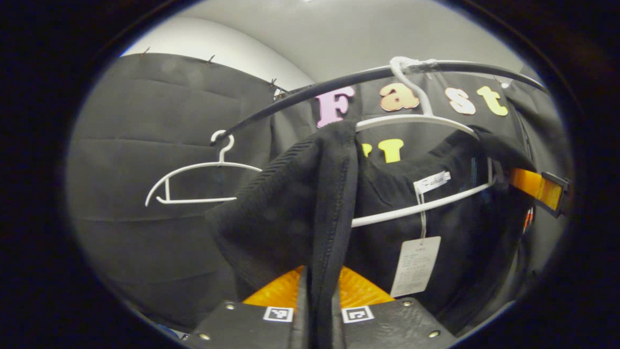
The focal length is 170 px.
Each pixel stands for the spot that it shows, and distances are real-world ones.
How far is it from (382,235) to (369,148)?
80.7 cm

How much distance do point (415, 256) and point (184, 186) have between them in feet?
2.924

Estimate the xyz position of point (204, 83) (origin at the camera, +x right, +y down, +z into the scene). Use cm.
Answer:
(-69.2, -68.0, 79.9)

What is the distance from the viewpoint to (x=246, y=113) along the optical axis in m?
1.058

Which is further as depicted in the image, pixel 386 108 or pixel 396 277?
pixel 386 108

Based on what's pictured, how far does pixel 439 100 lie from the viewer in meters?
0.712

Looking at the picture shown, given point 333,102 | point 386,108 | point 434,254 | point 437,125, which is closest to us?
point 434,254

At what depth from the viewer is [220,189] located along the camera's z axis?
424 millimetres

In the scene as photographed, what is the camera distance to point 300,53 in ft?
6.039

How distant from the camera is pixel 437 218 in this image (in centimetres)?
14.1

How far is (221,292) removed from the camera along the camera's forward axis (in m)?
0.655

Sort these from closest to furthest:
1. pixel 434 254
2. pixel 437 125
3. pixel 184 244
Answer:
pixel 434 254 → pixel 184 244 → pixel 437 125

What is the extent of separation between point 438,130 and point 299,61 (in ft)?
7.451

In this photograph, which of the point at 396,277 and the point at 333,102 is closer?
the point at 396,277

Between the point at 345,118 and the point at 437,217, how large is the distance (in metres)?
0.985

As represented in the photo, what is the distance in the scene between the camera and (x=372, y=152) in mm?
866

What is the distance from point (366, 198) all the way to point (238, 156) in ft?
3.160

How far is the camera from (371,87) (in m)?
0.959

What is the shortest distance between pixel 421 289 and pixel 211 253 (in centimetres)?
93.0

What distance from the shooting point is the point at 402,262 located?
13.5 cm

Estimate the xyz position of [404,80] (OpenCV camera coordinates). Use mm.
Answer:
(106, -125, 146)

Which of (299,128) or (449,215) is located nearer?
(449,215)

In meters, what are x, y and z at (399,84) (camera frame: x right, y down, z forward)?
(0.581, -0.686, 0.871)
